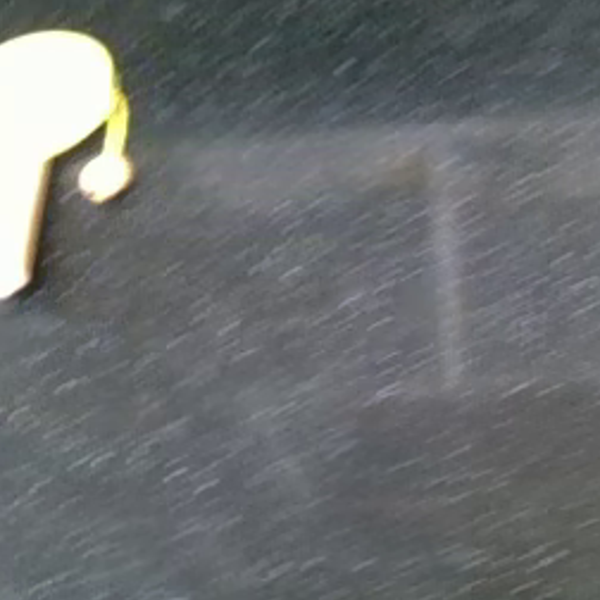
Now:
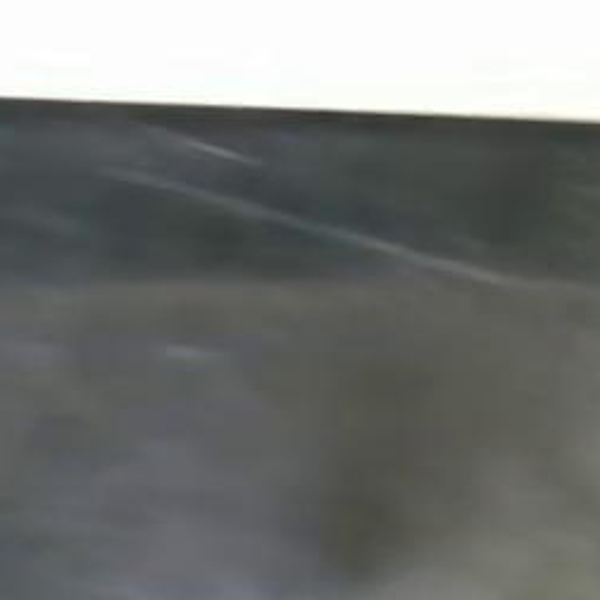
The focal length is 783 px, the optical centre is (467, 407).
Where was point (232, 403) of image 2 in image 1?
out of view
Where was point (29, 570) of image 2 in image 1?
out of view
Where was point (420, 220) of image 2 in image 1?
out of view
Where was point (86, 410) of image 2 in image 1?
out of view
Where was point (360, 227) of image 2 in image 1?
out of view
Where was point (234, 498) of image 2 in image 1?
out of view
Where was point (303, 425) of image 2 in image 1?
out of view
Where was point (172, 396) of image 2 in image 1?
out of view
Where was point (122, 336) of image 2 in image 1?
out of view
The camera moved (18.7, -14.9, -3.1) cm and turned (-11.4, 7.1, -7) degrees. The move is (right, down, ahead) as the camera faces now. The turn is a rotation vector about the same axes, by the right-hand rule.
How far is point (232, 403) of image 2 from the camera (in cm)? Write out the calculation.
Match in image 1: out of view, so can't triangulate
Depth by eye ≈ 28.5 cm
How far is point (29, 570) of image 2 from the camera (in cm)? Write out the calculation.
Match in image 1: out of view, so can't triangulate
Depth by eye ≈ 26.0 cm
